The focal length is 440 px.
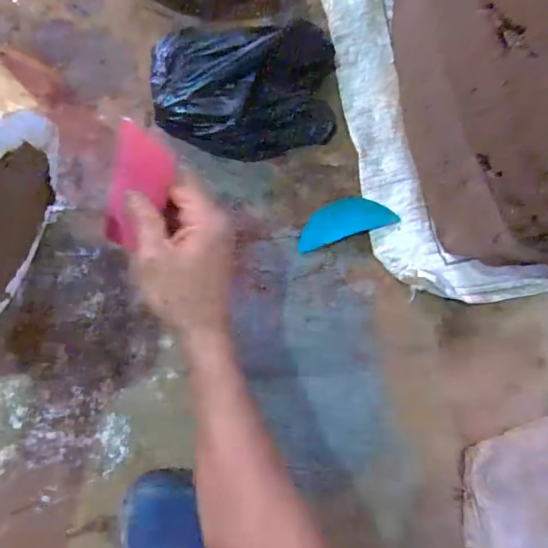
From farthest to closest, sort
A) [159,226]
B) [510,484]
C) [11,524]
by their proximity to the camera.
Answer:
[510,484] → [11,524] → [159,226]

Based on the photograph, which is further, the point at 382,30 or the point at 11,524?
the point at 382,30

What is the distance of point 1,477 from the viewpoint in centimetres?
43.5

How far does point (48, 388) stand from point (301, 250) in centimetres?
30.1

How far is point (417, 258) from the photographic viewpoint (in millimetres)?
504

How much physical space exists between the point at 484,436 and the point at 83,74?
1.965 feet

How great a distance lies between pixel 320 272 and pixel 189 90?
9.21 inches

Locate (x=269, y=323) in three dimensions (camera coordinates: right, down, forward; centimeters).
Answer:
(-0.5, 5.4, 48.4)

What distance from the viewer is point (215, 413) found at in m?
0.325

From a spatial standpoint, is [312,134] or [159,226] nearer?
[159,226]

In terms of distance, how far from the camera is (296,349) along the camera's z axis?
0.485 meters

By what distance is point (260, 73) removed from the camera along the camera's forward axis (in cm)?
47.4

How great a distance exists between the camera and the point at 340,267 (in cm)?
49.5

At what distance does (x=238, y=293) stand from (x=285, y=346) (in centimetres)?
7.8

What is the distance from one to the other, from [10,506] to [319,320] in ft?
1.183

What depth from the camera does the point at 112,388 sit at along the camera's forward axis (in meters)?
0.461

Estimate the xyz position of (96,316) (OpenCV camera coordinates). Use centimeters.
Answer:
(-18.7, 4.5, 46.5)

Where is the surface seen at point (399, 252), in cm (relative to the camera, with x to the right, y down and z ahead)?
(14.2, -2.4, 50.1)

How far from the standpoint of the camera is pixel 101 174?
0.476 m

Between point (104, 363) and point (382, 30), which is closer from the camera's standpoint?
point (104, 363)

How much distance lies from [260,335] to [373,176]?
22.4cm

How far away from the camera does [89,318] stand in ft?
1.522

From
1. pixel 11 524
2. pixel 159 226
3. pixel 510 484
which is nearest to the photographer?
pixel 159 226
